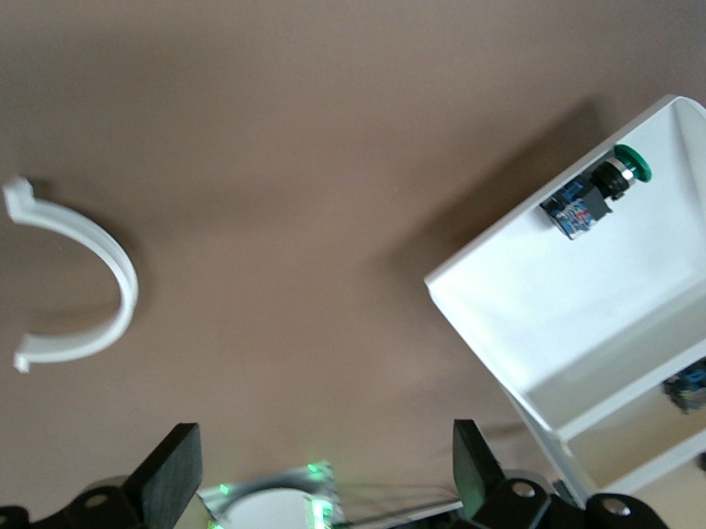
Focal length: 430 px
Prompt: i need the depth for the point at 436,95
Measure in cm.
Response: Depth: 37.0 centimeters.

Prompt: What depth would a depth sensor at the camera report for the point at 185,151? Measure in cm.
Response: Roughly 34.9 centimeters.

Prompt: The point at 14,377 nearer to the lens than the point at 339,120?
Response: Nope.

